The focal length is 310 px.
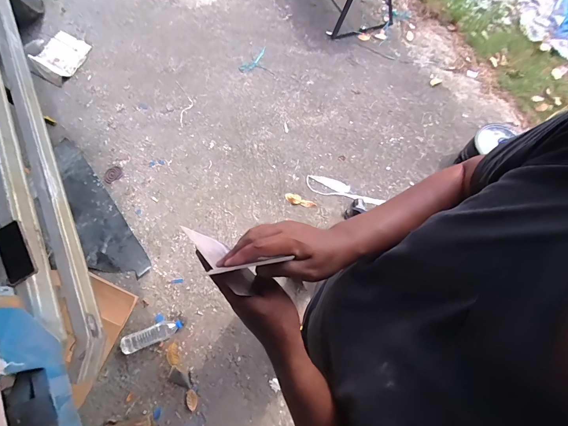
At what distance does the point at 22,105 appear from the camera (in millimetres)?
1127

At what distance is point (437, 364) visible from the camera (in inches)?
9.72

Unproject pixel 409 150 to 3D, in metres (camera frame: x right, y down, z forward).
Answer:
(0.699, -0.349, 1.801)

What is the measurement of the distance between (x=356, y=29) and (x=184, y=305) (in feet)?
6.671

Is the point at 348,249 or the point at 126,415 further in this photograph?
the point at 126,415

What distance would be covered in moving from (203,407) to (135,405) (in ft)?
1.037

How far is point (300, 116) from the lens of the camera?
71.96 inches

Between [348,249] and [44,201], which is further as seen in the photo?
[44,201]

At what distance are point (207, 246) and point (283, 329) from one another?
0.494ft

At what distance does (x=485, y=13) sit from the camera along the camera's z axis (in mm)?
2012

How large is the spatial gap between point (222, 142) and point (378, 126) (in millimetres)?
910

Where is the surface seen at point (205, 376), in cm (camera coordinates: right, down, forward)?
(-36.3, 74.9, 134.1)

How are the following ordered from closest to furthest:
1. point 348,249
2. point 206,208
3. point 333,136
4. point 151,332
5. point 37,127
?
point 348,249, point 37,127, point 151,332, point 206,208, point 333,136

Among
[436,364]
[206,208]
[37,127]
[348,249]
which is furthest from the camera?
[206,208]

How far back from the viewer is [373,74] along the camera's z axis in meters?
1.983

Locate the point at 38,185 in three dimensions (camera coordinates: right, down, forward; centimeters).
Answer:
(-84.8, -9.6, 99.2)

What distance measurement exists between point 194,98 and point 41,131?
851 millimetres

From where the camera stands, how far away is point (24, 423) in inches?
33.29

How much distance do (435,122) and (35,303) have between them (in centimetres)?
203.6

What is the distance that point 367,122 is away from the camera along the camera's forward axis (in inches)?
73.07

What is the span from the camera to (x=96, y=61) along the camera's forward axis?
1884 mm

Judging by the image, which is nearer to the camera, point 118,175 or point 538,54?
point 118,175

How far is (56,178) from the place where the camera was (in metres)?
1.098
